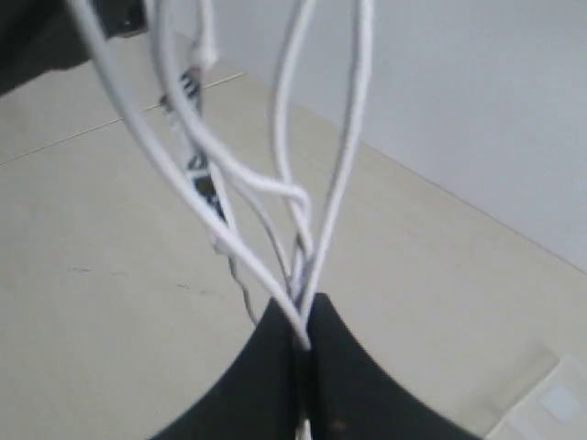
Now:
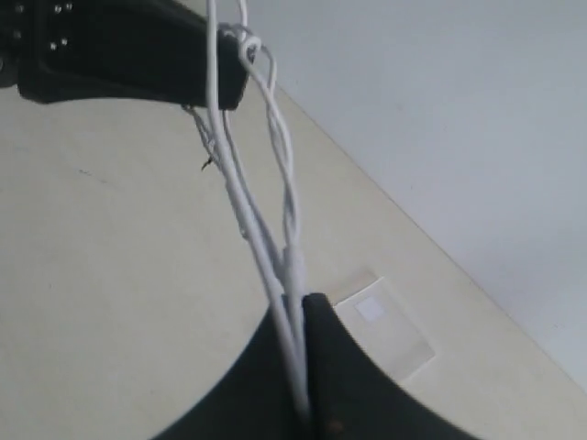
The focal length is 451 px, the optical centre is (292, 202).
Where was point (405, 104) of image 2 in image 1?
[536, 128]
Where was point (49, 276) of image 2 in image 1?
[158, 420]
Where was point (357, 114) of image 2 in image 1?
[471, 154]
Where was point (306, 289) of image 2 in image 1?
[467, 388]
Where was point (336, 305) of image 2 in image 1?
[513, 406]
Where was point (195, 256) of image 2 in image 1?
hidden
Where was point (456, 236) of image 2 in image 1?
out of view
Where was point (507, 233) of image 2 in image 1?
out of view
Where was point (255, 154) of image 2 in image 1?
[360, 226]
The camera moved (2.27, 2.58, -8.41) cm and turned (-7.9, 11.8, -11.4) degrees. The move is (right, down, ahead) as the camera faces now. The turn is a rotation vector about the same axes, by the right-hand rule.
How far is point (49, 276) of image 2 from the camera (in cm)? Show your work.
Match in image 1: (158, 420)
Lens distortion: small
With the camera's turn undone = (158, 420) rotated by (7.9, -11.8, 11.4) degrees = (22, 324)
Parallax in y = 324 - 276 = 48 px
Pixels from centre = 324 - 202 = 122 px
Depth = (focal length × move down - pixels from centre × move ahead) / parallax = (451 × 2.58 - 122 × (-8.41)) / 48 = (1163.58 - (-1026.02)) / 48 = 2189.6 / 48 = 45.6 cm
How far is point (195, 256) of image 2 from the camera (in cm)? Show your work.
Match in image 1: hidden, so can't triangulate
Depth by eye ≈ 53.0 cm
